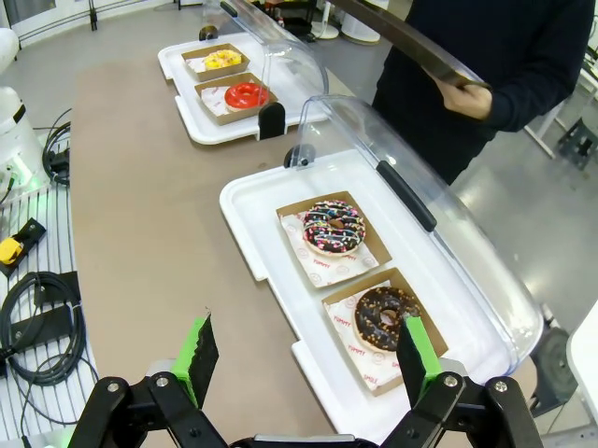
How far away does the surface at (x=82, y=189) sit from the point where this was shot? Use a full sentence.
The range from the camera to the surface at (x=82, y=189) is 52.7 cm.

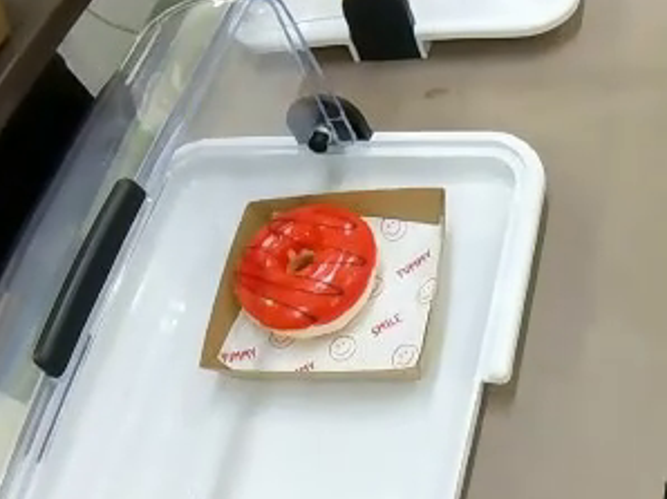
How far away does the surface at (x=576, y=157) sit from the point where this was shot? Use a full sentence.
The range from the camera to the surface at (x=576, y=157) is 52.9 cm.

